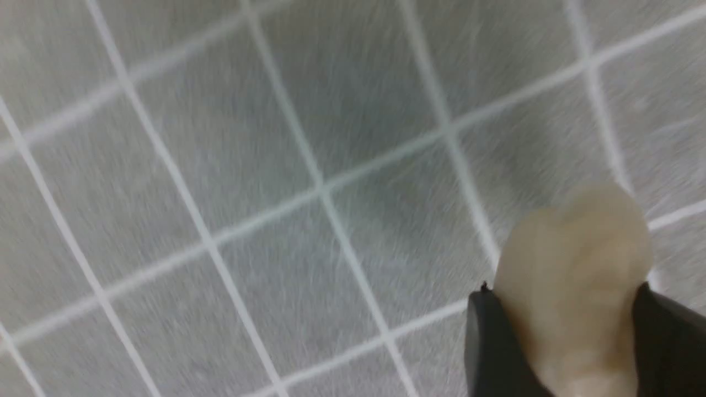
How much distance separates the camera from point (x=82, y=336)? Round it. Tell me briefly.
In this image, the depth of point (x=82, y=336) is roughly 16 cm.
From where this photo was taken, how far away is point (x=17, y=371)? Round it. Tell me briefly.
Point (x=17, y=371) lies at roughly 17 cm from the camera.
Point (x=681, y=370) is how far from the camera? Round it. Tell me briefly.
The distance between the lens and point (x=681, y=370) is 8 cm.
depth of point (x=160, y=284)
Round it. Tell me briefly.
The depth of point (x=160, y=284) is 16 cm.
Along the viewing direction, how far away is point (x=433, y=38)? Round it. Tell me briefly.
Point (x=433, y=38) appears at a camera distance of 14 cm.
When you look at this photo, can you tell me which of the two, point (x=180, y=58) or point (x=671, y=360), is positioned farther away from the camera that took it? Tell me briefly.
For point (x=180, y=58) versus point (x=671, y=360), the deeper object is point (x=180, y=58).
